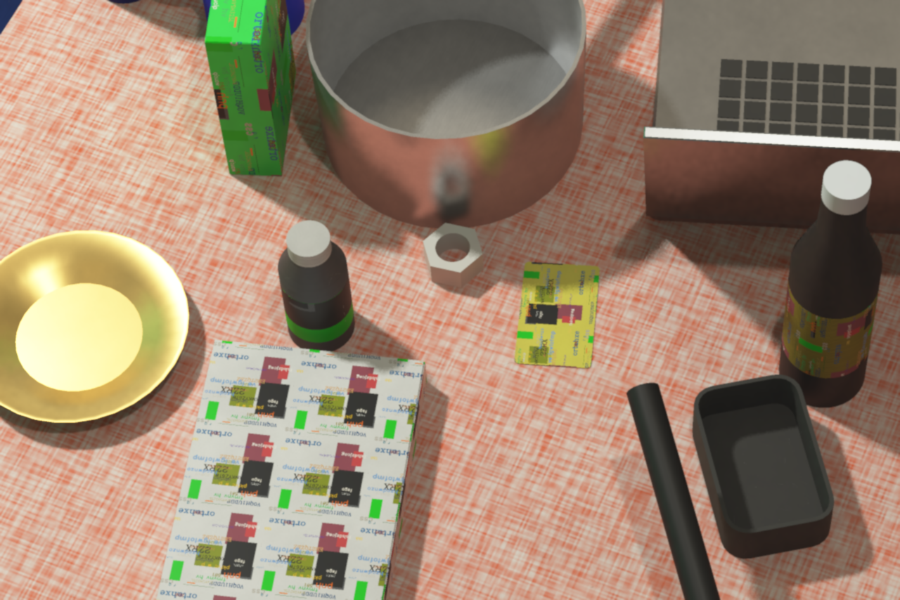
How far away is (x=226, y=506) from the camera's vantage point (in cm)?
187.1

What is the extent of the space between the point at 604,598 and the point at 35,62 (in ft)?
2.052

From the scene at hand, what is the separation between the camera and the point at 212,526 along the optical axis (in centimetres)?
186.3

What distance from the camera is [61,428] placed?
1.942 m

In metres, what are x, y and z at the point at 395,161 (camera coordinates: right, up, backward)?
(-0.038, 0.098, -1.957)

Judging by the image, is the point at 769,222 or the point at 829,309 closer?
the point at 829,309

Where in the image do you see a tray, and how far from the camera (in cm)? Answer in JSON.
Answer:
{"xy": [762, 466], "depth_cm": 189.7}

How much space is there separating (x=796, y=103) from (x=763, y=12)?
89 millimetres

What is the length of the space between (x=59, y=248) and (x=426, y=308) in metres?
0.269

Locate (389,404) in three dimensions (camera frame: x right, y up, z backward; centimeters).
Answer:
(-4.2, -7.2, -190.9)

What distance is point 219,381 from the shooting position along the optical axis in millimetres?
1925

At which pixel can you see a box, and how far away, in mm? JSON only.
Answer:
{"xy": [252, 81], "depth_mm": 1955}

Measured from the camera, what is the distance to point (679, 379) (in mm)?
1941

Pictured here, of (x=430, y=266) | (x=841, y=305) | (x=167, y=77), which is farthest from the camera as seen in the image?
(x=167, y=77)

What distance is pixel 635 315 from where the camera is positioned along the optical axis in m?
1.972

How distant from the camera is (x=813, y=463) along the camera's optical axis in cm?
187.8

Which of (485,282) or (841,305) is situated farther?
(485,282)

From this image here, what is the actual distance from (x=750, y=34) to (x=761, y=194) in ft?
0.696

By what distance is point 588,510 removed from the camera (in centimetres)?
188.8
